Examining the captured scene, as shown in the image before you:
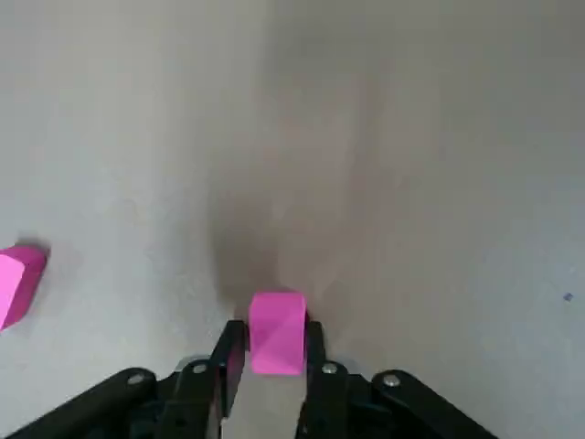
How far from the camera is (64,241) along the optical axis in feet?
0.511

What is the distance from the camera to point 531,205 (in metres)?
0.141

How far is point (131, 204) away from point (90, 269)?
1.46 inches

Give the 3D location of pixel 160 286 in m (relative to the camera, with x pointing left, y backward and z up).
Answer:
(0.060, -0.158, -0.028)

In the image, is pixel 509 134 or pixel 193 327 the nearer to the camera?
pixel 509 134

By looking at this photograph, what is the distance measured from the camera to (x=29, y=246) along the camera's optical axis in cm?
15.7

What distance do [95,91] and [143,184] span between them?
41 millimetres

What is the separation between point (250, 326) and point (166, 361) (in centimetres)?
5.2

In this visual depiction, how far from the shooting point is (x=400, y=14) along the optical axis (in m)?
0.129

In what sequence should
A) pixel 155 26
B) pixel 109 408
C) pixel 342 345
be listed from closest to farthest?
pixel 109 408 < pixel 155 26 < pixel 342 345

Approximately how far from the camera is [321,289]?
0.504 ft

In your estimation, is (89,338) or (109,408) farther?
(89,338)

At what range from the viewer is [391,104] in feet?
0.447

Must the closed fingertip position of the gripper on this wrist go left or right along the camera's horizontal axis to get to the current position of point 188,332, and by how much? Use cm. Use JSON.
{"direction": "left", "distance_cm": 4.0}

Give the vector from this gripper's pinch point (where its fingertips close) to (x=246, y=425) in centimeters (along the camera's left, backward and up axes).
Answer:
(1.5, -1.5, -4.7)

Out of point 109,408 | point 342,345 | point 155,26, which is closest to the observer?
point 109,408

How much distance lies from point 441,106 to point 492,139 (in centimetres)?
2.4

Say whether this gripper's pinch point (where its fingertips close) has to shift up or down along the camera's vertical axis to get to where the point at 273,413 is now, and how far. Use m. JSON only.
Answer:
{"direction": "down", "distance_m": 0.040}

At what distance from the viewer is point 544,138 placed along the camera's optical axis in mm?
136

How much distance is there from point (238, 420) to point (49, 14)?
0.627 feet

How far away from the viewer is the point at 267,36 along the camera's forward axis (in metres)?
0.133

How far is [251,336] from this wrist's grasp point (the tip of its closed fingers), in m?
0.014

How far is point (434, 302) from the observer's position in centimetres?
15.2

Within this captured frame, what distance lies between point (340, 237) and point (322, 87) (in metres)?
0.060

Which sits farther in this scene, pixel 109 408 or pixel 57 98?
pixel 57 98

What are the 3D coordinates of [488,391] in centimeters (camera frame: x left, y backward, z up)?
(-8.8, -16.0, -7.6)

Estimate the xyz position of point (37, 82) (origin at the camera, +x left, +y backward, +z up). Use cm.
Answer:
(10.4, -14.2, 5.7)
